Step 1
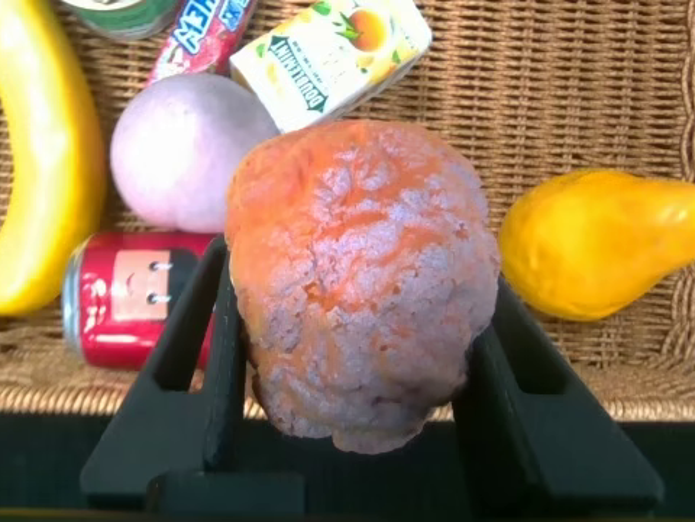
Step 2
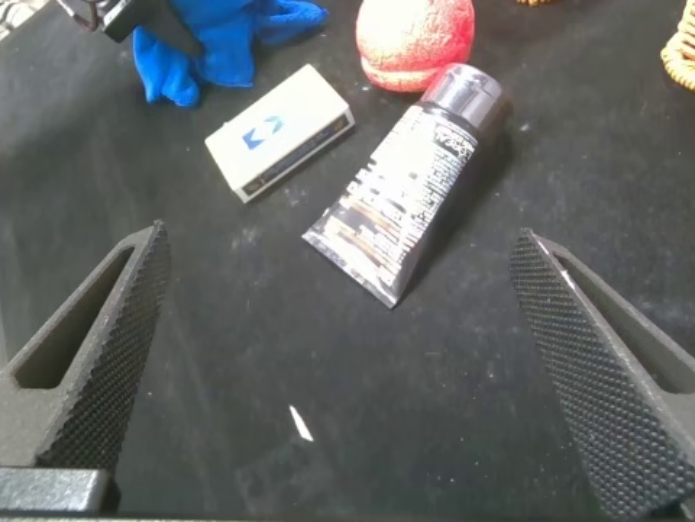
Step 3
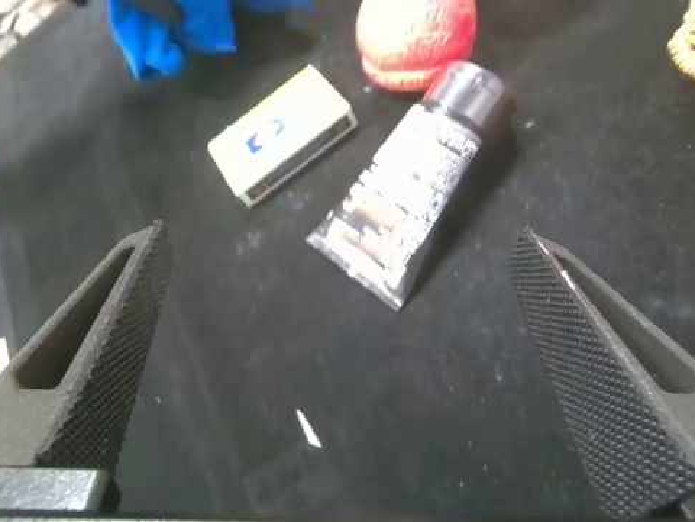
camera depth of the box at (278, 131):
33.1 centimetres
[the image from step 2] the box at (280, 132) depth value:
32.8 centimetres
